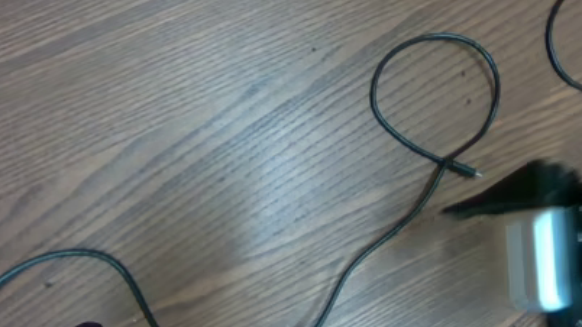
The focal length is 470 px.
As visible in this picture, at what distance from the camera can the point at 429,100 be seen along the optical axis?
0.408 metres

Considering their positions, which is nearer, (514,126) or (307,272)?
(307,272)

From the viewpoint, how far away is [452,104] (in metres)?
0.411

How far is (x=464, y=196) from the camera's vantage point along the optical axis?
0.404m

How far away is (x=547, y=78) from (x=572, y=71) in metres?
0.029

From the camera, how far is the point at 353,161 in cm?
39.7

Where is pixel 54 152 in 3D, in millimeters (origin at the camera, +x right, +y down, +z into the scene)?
(-176, -8, 373)

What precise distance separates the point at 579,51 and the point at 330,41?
0.805 feet

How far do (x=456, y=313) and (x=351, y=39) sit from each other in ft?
0.838

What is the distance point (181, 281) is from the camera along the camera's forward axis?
374 mm

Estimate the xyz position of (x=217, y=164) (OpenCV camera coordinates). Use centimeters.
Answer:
(-5.7, 0.1, 38.5)

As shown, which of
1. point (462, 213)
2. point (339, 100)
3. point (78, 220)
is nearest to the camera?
point (462, 213)

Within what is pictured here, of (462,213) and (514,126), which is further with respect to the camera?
(514,126)

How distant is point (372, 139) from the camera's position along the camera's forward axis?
40.0 centimetres

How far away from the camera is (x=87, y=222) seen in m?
0.371

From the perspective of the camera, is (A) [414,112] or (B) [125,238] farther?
(A) [414,112]

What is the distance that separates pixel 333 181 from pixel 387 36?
136mm

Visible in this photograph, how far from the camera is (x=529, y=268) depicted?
185mm

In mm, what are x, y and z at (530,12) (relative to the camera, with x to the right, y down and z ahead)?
(226, -143, 427)

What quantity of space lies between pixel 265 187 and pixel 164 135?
0.089 metres

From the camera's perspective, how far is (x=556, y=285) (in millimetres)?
177

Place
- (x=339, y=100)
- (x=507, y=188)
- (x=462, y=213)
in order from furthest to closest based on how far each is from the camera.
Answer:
(x=339, y=100)
(x=462, y=213)
(x=507, y=188)

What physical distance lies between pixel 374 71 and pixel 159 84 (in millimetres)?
176
